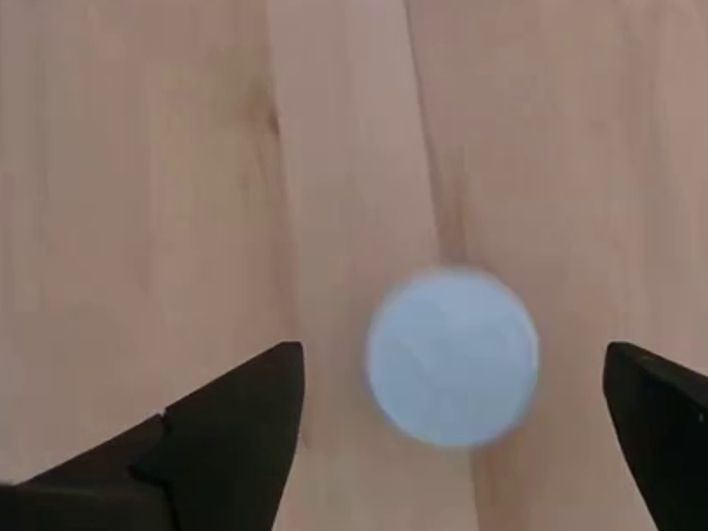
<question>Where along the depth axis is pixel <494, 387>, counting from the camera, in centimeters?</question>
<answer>10.7</answer>
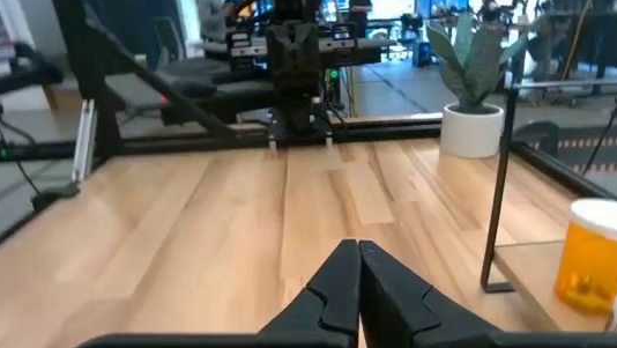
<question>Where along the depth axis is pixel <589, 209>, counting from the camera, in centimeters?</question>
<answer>22.7</answer>
